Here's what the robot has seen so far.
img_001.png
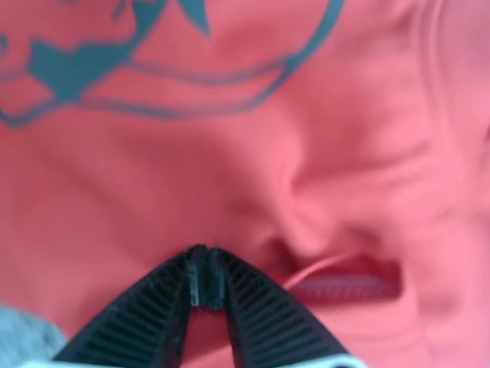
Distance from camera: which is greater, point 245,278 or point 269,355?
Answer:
point 245,278
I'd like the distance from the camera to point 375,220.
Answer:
12.8 cm
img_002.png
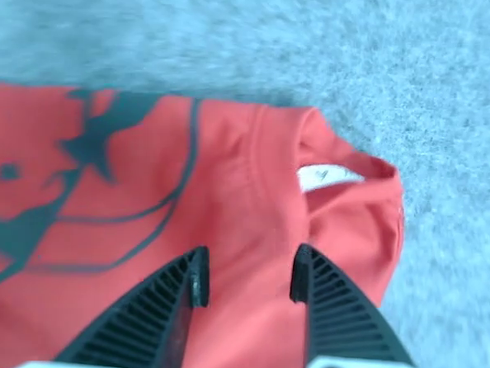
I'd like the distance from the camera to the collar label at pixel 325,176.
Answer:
15.5 cm
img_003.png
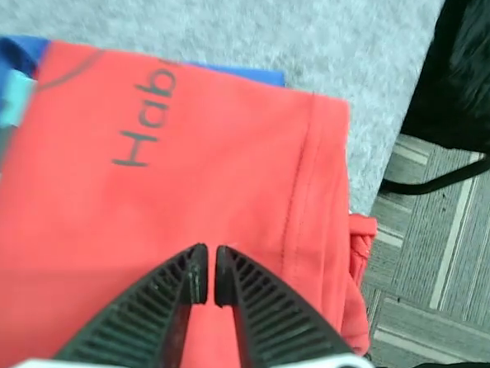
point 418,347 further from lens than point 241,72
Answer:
yep
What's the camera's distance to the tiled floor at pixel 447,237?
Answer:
104.2 cm
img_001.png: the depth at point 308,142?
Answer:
13.0 cm
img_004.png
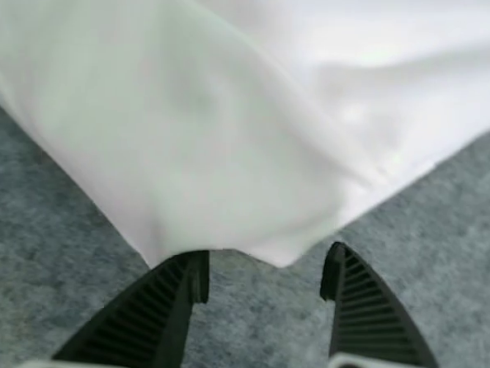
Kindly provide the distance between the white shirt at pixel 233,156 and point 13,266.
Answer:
10.1 cm
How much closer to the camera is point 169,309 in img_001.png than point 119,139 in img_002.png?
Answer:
6.3 cm
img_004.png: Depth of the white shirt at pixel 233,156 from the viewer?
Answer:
13.1 cm
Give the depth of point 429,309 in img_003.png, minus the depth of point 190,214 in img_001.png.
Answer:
89.3 cm
